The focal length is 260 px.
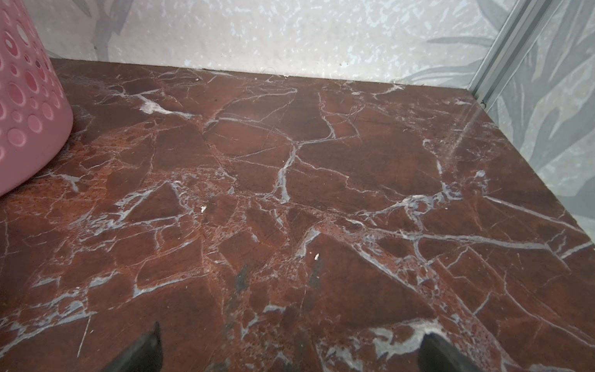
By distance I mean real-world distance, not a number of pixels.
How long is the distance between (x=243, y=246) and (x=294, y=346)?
75 mm

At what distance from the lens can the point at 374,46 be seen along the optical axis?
1.337 ft

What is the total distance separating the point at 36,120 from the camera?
213mm

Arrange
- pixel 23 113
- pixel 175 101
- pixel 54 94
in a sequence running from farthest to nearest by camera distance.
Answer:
pixel 175 101 → pixel 54 94 → pixel 23 113

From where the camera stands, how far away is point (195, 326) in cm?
15.9

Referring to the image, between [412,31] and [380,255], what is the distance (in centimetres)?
33.8

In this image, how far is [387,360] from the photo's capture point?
0.160 meters

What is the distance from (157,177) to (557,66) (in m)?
0.483

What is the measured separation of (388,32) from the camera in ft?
1.295

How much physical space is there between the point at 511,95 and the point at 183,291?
49.6 cm

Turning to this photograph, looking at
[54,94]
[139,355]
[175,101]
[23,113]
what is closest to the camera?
[139,355]

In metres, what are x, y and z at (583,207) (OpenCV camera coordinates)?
(0.315, 0.022, 0.302)

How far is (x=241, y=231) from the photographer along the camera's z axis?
20.9 centimetres

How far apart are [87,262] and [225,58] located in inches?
13.12

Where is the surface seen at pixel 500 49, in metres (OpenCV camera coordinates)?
(0.294, -0.185, 0.401)

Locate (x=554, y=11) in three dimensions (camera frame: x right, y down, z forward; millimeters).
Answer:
(323, -206, 354)

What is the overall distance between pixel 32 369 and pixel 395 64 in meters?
0.498

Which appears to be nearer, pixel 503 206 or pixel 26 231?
pixel 26 231

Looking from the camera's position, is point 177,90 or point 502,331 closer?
point 502,331

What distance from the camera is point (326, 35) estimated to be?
1.295 feet

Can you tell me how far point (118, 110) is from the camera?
0.973 ft

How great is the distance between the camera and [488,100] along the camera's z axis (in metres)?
0.432

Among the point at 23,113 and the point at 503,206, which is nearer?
the point at 23,113
